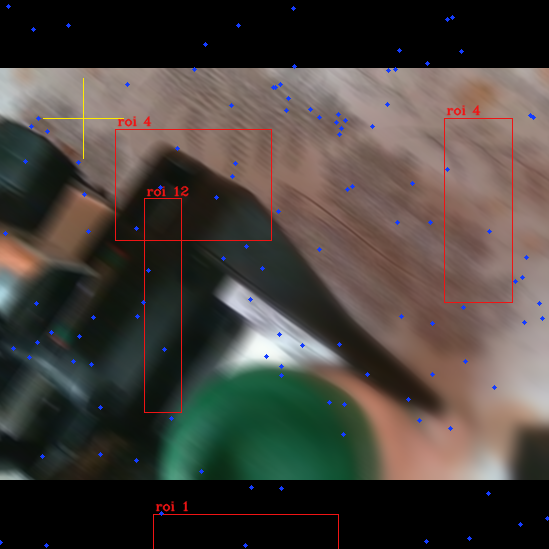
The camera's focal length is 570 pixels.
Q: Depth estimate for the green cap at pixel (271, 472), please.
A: 0.104 m.
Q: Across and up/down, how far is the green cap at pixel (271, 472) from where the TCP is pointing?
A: Left 0.009 m, then down 0.008 m.
